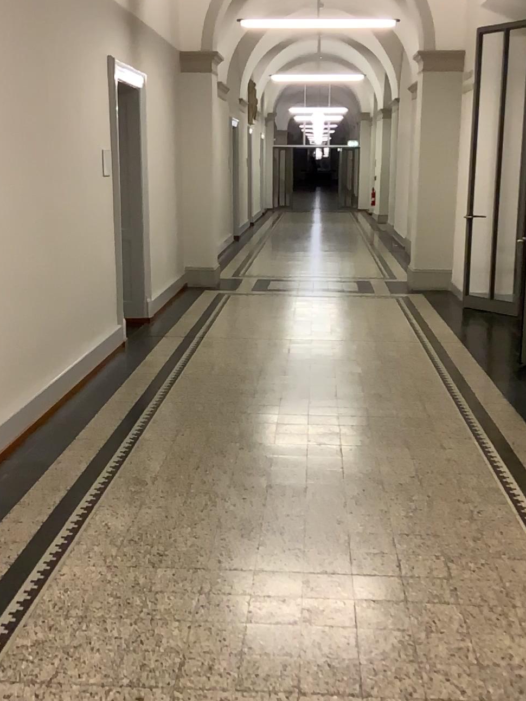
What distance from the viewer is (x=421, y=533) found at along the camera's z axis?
158 inches

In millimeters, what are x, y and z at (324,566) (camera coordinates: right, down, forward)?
(256, 907, 3685)

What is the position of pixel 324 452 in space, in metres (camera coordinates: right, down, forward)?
(0.35, 0.58, 4.98)

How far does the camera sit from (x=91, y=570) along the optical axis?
3.61 metres

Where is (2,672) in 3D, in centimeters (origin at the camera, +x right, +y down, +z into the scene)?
(-86, 105, 290)

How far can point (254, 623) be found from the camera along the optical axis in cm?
322

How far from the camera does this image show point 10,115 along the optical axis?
4.82 m

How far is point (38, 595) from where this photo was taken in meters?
3.40

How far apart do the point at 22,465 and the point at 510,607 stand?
266cm

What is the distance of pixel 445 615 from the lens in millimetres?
3289

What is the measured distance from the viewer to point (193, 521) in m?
4.10

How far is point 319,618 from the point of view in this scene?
3.25 meters

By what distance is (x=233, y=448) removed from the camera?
501 cm
